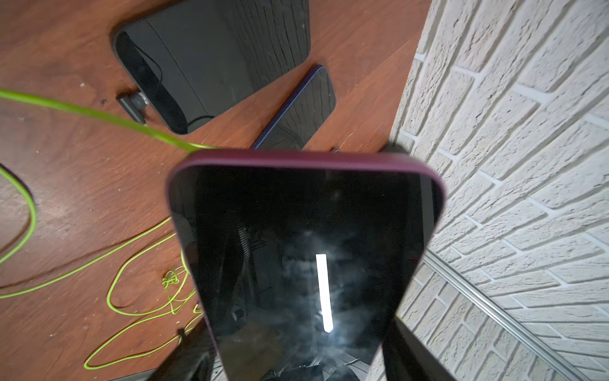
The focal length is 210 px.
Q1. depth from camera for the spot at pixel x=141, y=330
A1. Approx. 303 mm

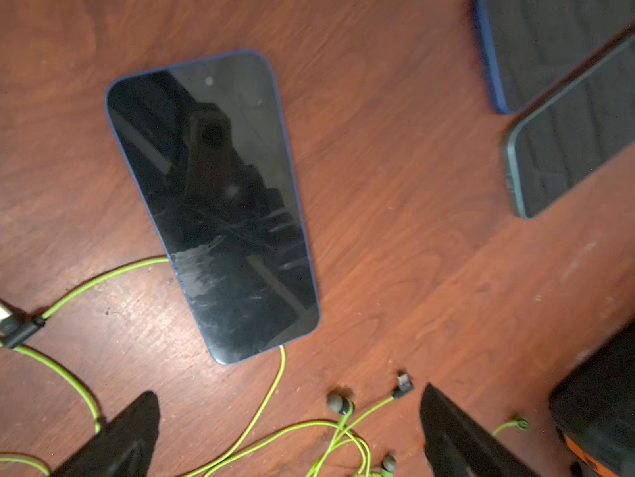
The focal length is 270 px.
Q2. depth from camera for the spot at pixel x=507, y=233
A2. Approx. 244 mm

